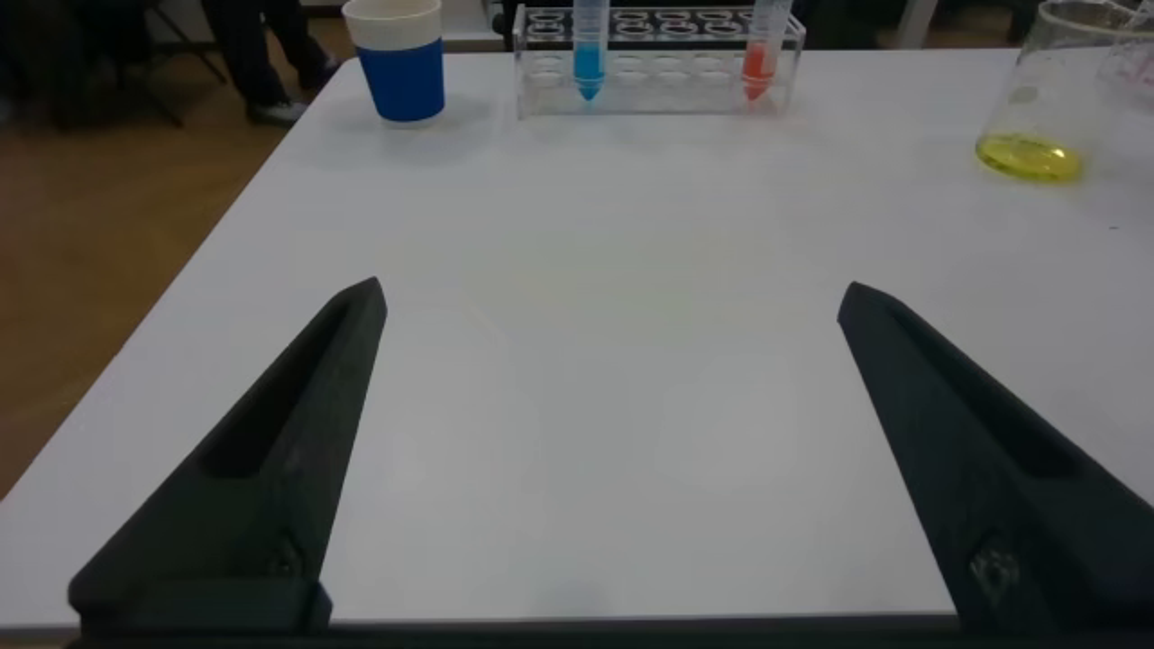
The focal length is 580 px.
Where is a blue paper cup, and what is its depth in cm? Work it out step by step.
Location: (393, 26)
Edge pixels: (361, 64), (442, 60)
Span in the image = √((442 − 361)² + (64 − 60)²) = 81 px
Real span ≈ 6.4 cm
Depth = focal length × real span / span in the image = 580 × 6.4 / 81 = 45.8 cm
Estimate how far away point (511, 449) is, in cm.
26.4
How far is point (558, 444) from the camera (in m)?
0.27
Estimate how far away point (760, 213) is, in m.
0.40
